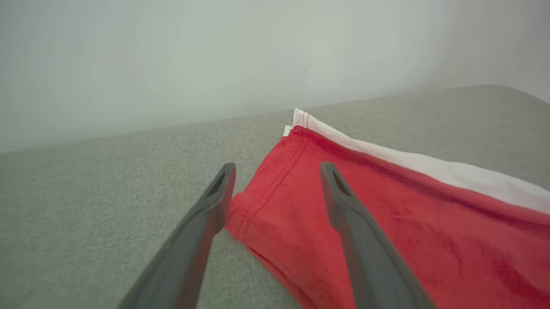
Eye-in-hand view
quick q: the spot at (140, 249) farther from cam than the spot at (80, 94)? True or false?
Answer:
false
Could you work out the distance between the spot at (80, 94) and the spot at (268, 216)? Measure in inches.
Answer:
15.8
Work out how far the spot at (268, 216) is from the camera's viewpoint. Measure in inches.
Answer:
5.9
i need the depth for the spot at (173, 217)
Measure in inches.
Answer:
6.4
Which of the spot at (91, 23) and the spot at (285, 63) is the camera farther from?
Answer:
spot at (285, 63)
